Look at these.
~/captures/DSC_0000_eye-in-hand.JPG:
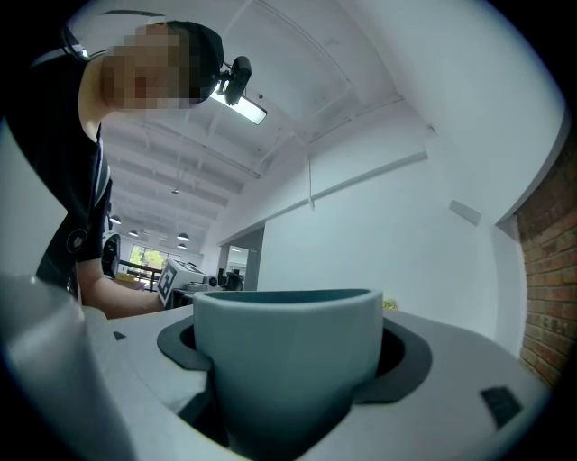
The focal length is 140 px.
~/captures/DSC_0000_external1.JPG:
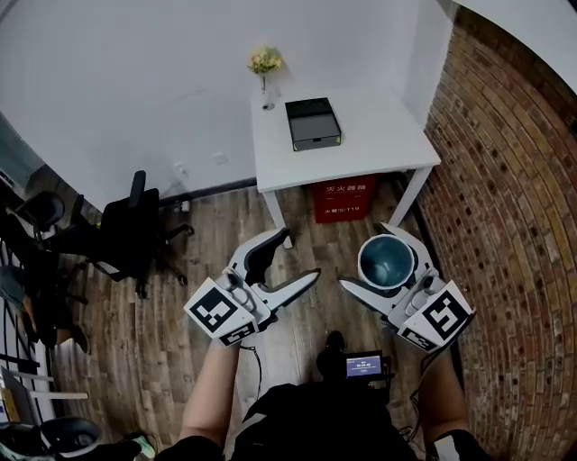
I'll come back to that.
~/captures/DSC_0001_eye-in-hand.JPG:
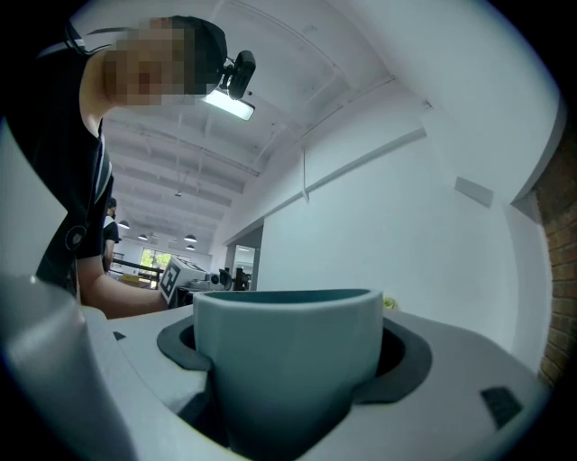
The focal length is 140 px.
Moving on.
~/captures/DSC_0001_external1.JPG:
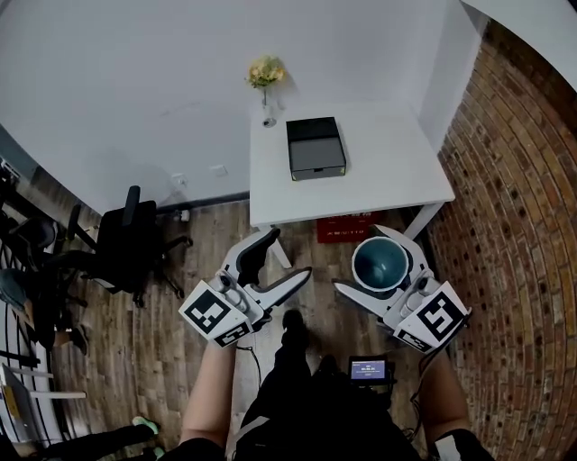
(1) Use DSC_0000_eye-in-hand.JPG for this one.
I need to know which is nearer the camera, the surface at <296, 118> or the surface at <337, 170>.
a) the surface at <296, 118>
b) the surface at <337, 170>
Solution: b
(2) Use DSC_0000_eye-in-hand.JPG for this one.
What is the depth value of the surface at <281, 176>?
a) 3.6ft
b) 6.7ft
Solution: b
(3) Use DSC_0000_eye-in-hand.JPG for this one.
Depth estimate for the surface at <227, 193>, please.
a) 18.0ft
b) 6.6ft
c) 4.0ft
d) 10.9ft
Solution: d
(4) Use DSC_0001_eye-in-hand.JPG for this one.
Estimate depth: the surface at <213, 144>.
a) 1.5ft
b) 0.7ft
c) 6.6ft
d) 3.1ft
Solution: c
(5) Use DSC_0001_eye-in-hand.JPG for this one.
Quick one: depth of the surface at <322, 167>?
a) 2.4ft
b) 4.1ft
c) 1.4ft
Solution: b
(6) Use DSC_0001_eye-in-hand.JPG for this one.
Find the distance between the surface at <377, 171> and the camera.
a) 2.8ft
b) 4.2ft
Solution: a
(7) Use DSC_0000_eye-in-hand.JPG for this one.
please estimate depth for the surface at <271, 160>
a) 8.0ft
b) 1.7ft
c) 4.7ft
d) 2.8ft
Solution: a
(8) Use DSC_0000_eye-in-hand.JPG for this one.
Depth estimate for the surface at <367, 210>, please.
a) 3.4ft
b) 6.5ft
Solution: a
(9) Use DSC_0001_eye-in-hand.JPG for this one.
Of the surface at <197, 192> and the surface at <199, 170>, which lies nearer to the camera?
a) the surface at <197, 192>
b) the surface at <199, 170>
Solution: b
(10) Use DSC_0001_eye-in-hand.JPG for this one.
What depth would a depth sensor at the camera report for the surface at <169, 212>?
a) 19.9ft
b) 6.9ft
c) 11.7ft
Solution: c
